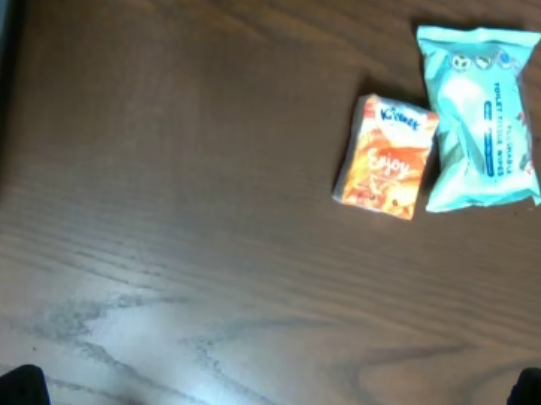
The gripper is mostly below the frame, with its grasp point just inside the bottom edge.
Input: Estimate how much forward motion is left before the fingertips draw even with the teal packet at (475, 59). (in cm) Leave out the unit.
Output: 25.5
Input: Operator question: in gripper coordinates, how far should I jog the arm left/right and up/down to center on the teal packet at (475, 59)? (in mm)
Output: 129 to the right, 31 up
